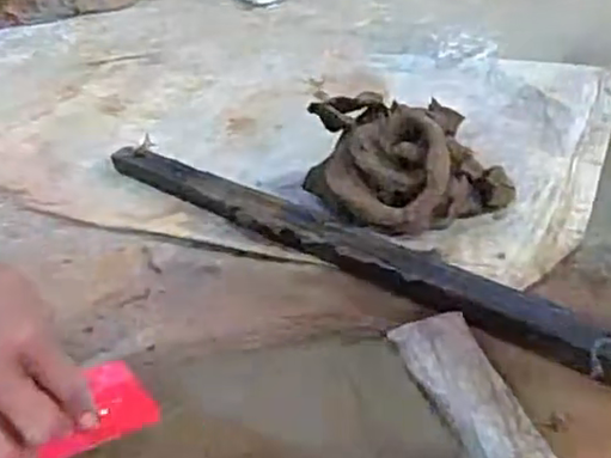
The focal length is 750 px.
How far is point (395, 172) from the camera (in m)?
0.626
